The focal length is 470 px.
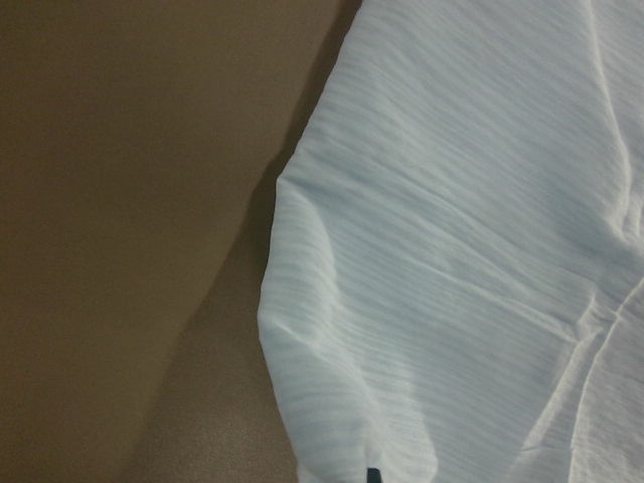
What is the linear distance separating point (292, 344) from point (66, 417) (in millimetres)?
94

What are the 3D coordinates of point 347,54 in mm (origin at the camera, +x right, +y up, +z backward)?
(10, 77, -191)

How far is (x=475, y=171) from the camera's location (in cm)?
21.6

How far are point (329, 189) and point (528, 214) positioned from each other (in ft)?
0.338

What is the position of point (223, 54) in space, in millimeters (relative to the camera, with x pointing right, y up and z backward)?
(-38, 74, -182)

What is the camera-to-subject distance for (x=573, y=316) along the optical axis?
0.789ft

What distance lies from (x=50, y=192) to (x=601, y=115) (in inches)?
9.79

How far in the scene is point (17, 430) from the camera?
177mm

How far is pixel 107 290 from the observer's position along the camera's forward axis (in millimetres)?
180

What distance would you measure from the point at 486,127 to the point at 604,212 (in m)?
0.080

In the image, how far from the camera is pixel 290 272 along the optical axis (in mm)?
183

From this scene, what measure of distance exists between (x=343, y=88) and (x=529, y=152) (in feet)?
0.320

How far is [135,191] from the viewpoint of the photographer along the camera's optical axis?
0.587 feet

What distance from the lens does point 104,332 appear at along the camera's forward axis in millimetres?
182

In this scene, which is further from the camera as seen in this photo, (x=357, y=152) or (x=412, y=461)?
(x=412, y=461)

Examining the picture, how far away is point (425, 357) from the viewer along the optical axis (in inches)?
8.55

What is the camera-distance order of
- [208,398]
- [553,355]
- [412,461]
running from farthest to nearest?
[553,355], [412,461], [208,398]

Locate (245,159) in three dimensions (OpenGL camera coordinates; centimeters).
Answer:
(-3.1, 3.4, -18.9)

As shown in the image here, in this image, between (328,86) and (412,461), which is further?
(412,461)

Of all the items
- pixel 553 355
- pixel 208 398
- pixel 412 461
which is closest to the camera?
pixel 208 398

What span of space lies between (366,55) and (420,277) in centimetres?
9.8

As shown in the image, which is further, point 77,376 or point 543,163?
point 543,163

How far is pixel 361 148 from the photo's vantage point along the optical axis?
197 mm
